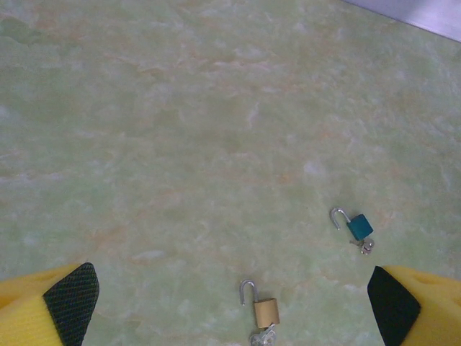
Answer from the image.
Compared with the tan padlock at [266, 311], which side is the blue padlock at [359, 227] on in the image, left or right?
right
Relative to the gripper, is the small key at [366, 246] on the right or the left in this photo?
right
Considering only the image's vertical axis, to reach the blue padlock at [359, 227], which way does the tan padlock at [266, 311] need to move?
up
